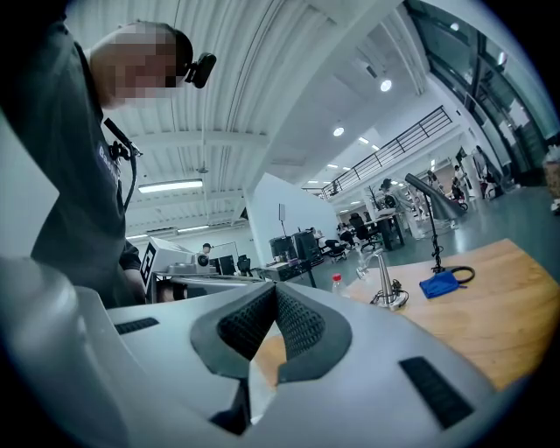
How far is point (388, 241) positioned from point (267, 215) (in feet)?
9.908

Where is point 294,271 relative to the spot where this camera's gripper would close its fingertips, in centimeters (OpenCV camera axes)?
(22.0, 61.0, 153.2)

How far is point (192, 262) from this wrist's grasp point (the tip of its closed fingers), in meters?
0.131

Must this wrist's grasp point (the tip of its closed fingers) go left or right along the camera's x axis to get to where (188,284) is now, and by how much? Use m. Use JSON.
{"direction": "left", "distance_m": 0.087}

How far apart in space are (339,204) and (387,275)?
206.81 inches

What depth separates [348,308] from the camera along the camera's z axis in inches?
2.37

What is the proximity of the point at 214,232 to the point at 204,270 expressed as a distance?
16.180ft

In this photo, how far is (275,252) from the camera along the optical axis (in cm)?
315.7

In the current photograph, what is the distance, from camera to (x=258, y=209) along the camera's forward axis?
11.125 ft

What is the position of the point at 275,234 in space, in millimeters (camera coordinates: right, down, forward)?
(-73, 356, 3453)

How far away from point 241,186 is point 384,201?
346.7 cm

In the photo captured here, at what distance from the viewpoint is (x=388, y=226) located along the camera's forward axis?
2503 mm

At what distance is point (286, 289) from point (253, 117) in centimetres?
214.1

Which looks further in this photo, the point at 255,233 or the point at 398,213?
the point at 255,233

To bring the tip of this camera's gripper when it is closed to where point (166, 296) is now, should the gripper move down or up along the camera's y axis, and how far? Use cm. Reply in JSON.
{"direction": "down", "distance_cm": 3.9}

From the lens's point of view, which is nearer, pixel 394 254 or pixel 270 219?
pixel 394 254

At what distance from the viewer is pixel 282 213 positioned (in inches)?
121.19

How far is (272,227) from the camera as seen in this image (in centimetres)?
347.1

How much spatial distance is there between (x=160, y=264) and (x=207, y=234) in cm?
496.1

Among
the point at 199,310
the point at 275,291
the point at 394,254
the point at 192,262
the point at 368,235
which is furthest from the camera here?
the point at 368,235

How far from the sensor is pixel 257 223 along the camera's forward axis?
10.758 ft

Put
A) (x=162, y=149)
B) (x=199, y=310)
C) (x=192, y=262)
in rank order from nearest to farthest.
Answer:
(x=199, y=310) → (x=192, y=262) → (x=162, y=149)

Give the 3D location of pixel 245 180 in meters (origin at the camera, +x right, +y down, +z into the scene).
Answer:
(-0.790, -0.970, 3.090)

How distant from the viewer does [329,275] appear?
2.581m

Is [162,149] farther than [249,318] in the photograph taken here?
Yes

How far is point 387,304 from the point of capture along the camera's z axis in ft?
1.294

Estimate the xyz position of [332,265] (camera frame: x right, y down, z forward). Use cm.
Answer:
(139.1, 114.1, 310.6)
